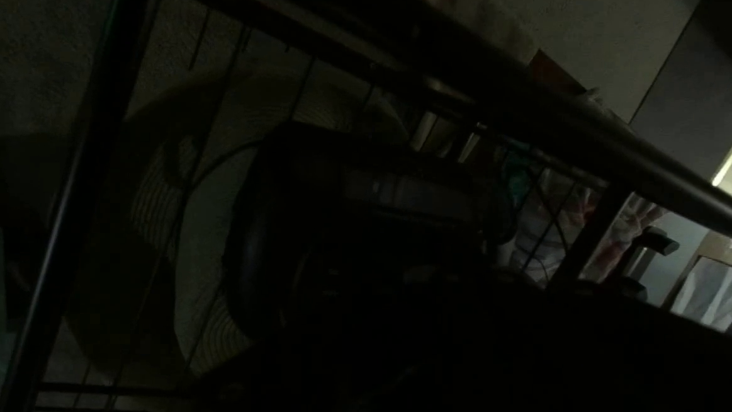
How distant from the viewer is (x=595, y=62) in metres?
1.421

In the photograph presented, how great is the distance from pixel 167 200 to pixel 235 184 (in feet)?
0.219

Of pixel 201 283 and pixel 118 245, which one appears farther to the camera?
pixel 118 245

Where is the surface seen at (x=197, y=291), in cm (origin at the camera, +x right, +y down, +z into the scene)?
(-11.6, 5.9, 31.9)

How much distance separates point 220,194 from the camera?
0.328m

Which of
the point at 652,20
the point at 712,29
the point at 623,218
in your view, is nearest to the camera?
the point at 623,218

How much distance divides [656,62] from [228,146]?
5.444 ft

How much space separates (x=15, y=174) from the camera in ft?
1.433

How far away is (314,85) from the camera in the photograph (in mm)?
359

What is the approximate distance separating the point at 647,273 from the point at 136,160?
35.87 inches

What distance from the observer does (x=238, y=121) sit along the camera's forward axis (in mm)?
339

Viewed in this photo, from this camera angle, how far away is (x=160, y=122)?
1.084 ft

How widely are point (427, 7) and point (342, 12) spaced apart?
21 millimetres

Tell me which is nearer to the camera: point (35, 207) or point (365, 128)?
point (365, 128)

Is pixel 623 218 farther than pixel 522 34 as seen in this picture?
Yes

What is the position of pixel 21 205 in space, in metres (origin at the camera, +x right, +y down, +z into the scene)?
(-0.335, 0.000, 0.449)

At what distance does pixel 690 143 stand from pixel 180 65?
6.866 feet

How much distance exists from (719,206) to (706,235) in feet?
2.946

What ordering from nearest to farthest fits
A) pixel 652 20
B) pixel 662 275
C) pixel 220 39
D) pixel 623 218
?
pixel 220 39 < pixel 623 218 < pixel 662 275 < pixel 652 20

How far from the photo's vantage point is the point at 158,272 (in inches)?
14.73

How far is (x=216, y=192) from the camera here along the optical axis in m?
0.330

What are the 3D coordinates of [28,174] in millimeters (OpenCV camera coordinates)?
(-322, -30, 440)

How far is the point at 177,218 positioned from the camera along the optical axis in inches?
13.90
